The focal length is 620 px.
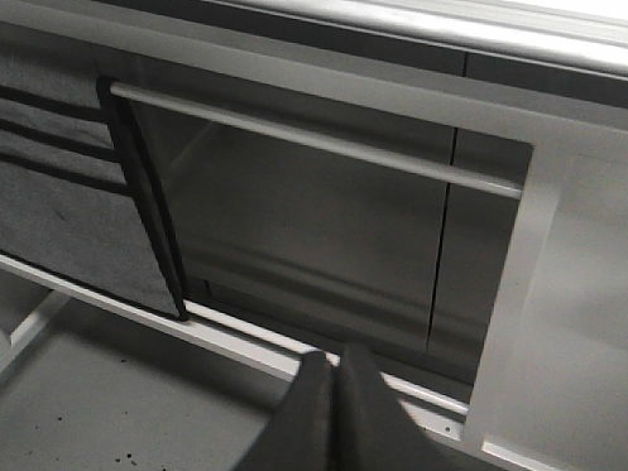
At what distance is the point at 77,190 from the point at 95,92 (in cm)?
12.4

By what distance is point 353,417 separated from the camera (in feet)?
0.291

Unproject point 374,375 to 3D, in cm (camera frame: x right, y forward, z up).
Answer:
(1.0, 9.9, -2.3)

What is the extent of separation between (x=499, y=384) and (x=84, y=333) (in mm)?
902

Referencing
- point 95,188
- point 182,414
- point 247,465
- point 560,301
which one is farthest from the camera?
point 182,414

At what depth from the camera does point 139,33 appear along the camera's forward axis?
0.371 metres

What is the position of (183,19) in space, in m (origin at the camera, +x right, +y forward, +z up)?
(-0.069, 0.334, 0.115)

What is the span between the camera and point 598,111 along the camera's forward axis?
0.880 feet

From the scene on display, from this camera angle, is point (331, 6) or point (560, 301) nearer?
point (331, 6)

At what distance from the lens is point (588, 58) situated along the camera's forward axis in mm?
244

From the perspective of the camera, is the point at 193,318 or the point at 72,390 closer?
the point at 193,318

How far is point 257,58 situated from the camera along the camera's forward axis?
0.341 meters

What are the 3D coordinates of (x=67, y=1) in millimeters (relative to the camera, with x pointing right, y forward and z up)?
(-145, 373, 138)

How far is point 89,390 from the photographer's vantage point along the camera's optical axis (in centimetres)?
109.7

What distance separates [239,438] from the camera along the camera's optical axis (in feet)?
3.342

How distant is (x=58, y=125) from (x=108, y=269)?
18.7cm

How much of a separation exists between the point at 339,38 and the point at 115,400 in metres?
0.941

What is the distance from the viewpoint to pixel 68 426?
105.5cm

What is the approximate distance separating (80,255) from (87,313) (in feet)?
1.996

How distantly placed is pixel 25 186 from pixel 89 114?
0.159 metres

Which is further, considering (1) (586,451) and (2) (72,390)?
(2) (72,390)

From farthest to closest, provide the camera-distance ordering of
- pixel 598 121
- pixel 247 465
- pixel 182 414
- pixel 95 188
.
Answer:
pixel 182 414, pixel 95 188, pixel 598 121, pixel 247 465

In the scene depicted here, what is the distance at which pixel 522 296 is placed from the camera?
400 millimetres
